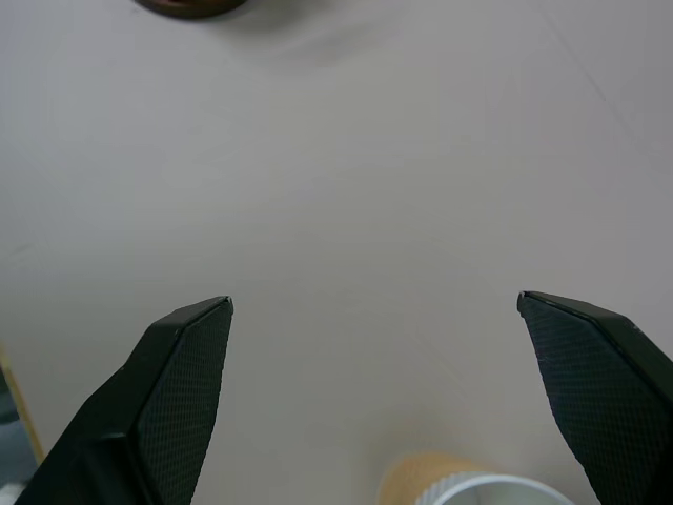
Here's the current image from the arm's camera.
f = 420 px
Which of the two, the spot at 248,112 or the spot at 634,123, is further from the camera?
The spot at 634,123, by depth.
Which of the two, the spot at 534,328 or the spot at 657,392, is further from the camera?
The spot at 534,328, by depth.
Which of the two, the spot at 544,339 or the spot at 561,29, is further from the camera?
The spot at 561,29, by depth.
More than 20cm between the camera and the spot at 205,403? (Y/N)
N.
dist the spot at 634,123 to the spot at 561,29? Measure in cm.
They're about 8.2cm apart.
